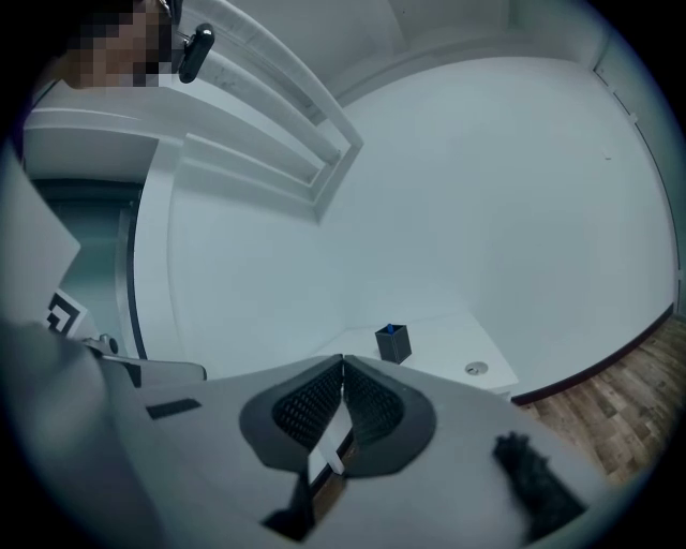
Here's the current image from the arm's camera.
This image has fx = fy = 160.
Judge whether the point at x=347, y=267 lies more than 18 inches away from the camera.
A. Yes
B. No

A

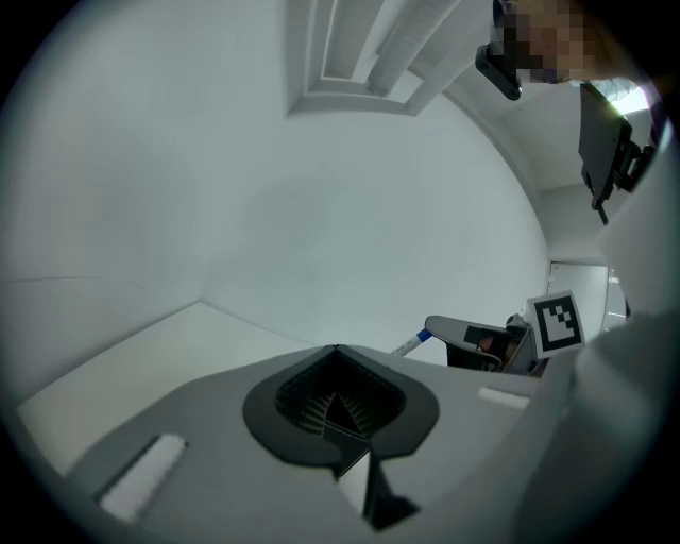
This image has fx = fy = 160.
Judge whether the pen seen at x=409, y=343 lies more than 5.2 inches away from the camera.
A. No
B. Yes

B

